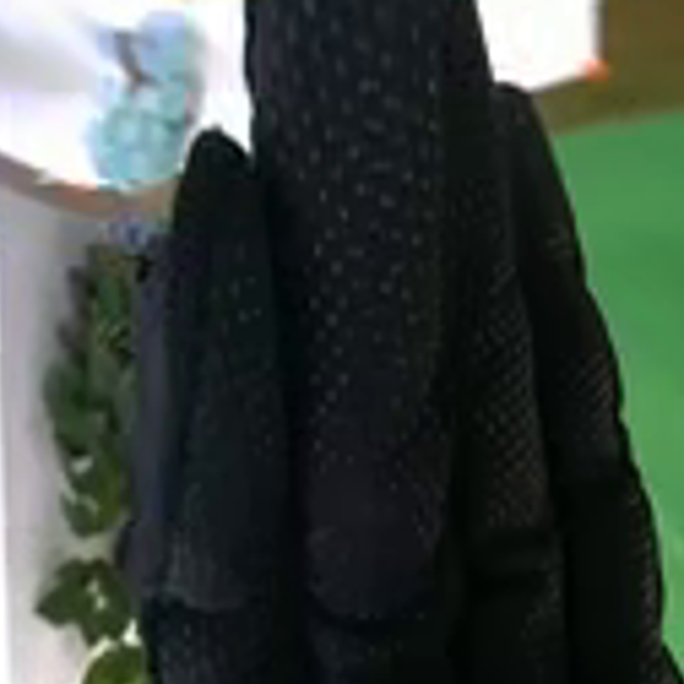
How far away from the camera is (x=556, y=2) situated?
0.240 m

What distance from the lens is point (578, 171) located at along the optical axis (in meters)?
1.140

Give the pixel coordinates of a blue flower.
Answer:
(149,100)

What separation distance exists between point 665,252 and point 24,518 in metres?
2.764

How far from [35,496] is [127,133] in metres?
3.036

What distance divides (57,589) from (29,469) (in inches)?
12.69

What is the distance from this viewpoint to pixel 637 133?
1.074 m

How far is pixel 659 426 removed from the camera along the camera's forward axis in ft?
3.452

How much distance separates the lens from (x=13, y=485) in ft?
9.522

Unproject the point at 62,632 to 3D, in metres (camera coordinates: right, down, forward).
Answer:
(-1.267, 0.761, 3.028)

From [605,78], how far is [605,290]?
2.949 feet

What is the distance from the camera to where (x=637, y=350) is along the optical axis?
3.534 ft

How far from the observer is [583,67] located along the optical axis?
28.2 centimetres

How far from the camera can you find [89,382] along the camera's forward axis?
121.31 inches

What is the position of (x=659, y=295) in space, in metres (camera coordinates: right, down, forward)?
(0.583, -0.051, 1.055)
